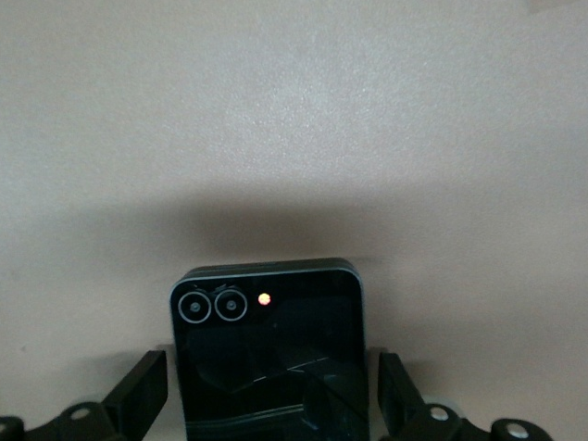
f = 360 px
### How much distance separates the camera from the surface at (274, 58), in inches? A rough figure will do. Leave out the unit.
5

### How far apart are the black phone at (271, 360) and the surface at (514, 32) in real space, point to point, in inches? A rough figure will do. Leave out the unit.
6

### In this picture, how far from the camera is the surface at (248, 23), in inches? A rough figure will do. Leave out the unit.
5

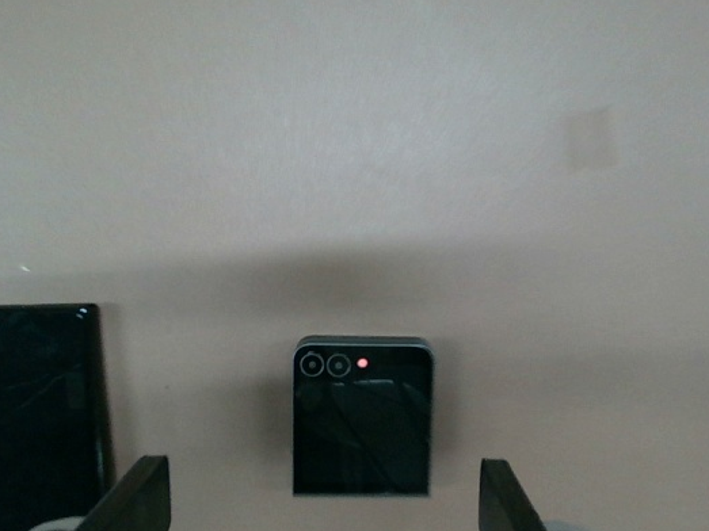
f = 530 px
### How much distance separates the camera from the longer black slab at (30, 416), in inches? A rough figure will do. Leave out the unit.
11

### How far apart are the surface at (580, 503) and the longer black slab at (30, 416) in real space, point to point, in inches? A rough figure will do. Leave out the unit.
12

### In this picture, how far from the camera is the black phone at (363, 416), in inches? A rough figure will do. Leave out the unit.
11

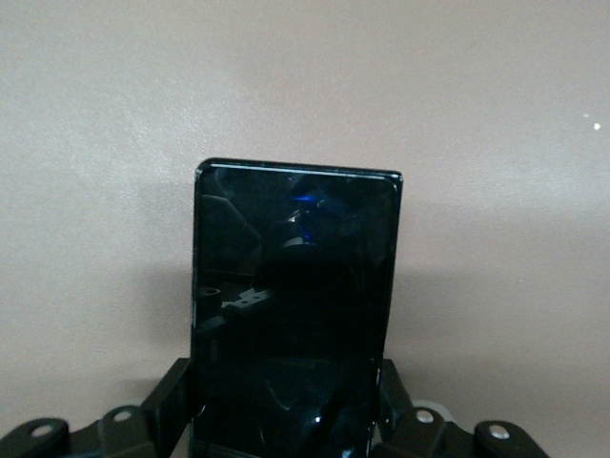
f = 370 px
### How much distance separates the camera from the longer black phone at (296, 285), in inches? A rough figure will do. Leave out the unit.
5

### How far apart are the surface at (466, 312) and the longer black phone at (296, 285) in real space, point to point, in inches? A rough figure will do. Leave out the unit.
4

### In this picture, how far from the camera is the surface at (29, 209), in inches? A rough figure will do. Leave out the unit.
6

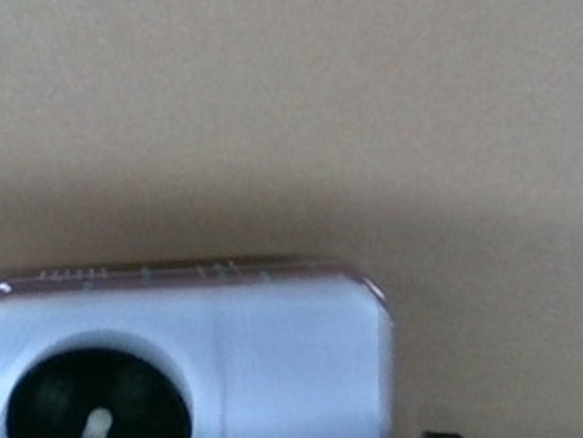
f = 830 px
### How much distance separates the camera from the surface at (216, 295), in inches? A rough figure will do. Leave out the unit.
5

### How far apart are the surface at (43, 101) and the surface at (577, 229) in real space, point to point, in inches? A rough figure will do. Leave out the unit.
4

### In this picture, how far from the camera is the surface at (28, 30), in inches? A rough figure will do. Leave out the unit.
6

